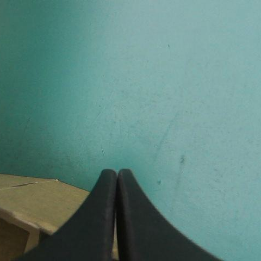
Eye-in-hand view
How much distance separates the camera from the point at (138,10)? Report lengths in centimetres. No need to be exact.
34 cm from the camera.
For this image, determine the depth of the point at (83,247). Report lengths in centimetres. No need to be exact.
6 cm or so.
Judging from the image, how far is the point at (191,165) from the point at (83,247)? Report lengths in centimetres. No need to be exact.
About 27 cm.
